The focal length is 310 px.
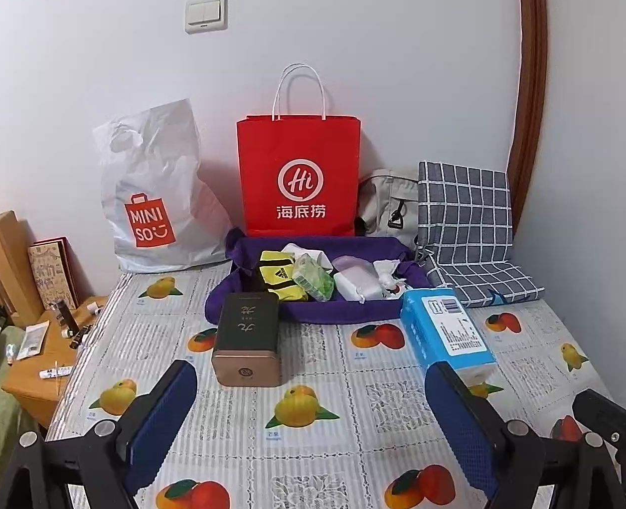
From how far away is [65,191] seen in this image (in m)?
0.603

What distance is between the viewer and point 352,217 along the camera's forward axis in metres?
0.622

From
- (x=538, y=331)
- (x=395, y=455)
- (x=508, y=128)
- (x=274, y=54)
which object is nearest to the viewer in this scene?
(x=395, y=455)

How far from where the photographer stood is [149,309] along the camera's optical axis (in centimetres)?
47.2

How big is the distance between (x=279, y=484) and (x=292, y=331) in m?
0.233

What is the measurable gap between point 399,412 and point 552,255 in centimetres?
62.5

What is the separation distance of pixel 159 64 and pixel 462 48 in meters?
0.695

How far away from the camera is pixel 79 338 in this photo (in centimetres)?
60.0

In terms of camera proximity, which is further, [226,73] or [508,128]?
[508,128]

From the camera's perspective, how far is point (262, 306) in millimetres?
404

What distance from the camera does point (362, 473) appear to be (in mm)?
266

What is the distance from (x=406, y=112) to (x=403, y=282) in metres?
0.404

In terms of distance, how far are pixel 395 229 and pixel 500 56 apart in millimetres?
569

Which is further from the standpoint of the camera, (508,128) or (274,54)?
(508,128)

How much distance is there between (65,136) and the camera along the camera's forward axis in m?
0.536

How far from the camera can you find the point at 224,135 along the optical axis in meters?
0.618

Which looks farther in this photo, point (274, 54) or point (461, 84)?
point (461, 84)

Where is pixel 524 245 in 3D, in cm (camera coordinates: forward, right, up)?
(73.3, 60.7, 4.0)

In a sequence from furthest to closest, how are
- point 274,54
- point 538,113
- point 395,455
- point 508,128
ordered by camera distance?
1. point 508,128
2. point 538,113
3. point 274,54
4. point 395,455

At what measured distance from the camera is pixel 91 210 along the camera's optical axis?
2.116ft

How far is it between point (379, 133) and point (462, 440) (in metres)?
0.684

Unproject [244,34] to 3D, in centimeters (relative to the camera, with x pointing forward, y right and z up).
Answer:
(51.1, -13.9, 46.5)

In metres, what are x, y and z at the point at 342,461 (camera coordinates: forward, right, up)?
(0.278, 0.033, -0.224)
